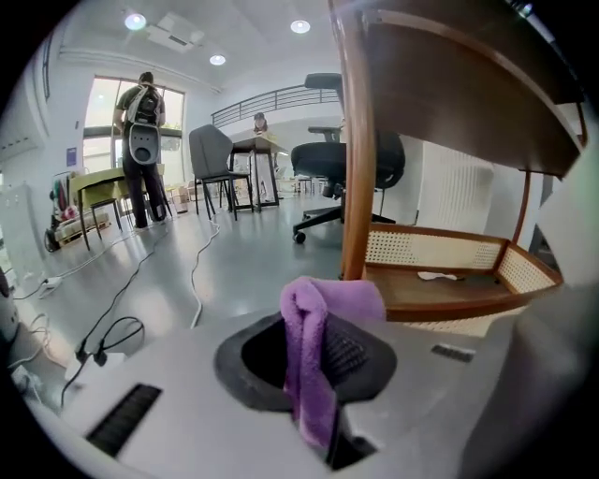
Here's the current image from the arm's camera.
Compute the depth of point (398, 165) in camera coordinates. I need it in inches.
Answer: 19 in
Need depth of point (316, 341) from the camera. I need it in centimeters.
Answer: 8 cm
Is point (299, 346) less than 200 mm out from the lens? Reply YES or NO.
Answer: YES
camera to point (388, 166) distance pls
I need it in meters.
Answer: 0.49 m
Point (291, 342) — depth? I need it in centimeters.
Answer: 9 cm
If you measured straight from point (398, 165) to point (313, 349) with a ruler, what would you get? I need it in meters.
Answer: 0.70 m
